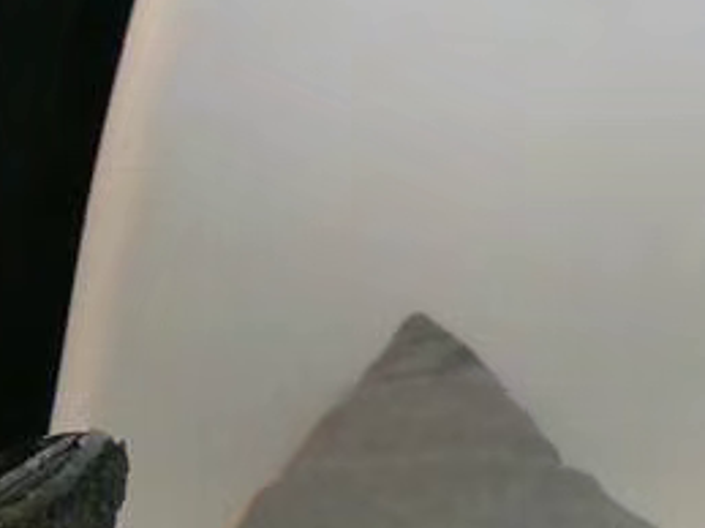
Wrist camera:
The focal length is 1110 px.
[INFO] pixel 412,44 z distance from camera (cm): 42.2
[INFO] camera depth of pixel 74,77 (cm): 41.4
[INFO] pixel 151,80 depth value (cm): 41.1
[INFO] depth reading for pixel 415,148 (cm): 43.2
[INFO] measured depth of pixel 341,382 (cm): 44.9
